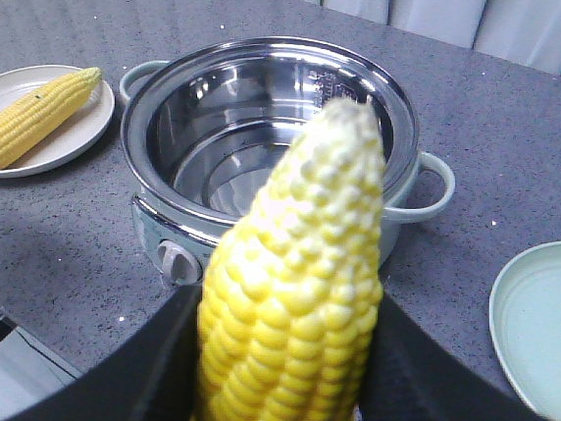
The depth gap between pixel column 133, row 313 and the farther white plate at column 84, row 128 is 152 millimeters.
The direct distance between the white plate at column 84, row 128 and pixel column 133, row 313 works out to 265 millimeters.
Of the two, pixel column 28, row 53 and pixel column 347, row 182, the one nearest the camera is pixel column 347, row 182.
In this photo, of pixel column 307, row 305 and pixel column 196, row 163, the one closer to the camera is pixel column 307, row 305.
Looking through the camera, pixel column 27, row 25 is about 753 millimeters away.
